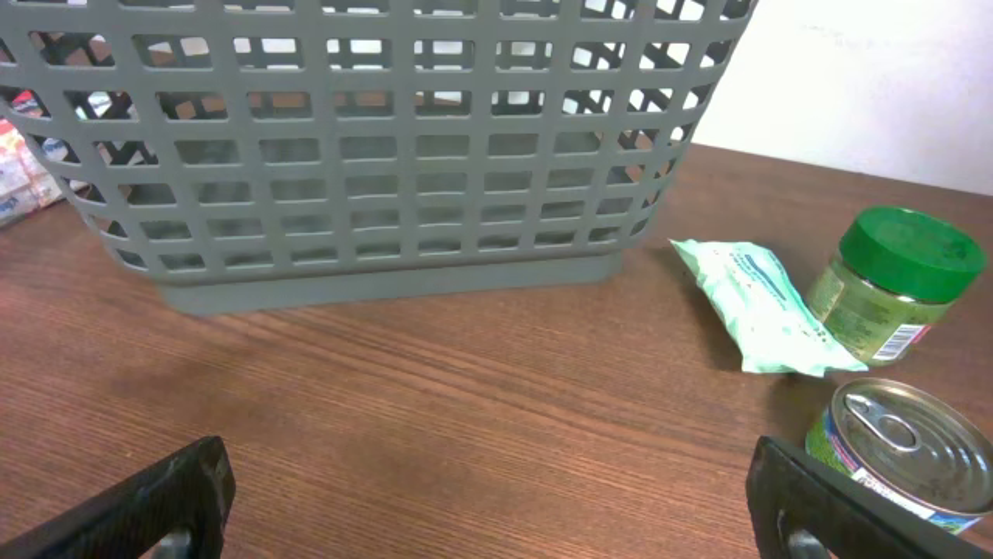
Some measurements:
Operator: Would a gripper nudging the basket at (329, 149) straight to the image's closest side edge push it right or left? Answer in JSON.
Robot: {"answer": "left"}
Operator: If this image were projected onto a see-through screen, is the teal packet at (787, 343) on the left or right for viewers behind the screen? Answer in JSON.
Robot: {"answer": "left"}
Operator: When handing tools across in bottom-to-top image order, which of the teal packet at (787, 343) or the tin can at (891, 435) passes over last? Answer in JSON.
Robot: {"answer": "the teal packet"}
